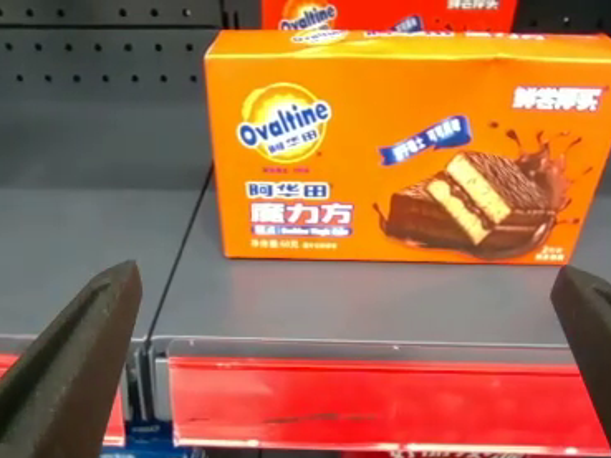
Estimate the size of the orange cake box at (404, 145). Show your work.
Real span ≈ 17.6 cm
Opposite edges: (212, 142), (609, 150)
Apparent span = √((609 − 212)² + (150 − 142)²) = 397 px
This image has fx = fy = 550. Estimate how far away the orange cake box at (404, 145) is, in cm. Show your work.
Depth = focal length × real span / apparent span = 550 × 17.6 / 397 = 24.4 cm
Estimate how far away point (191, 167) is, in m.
0.362
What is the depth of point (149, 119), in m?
0.422
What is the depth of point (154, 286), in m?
0.266
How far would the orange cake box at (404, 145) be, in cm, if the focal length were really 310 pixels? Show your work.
Depth = focal length × real span / apparent span = 310 × 17.6 / 397 = 13.7 cm
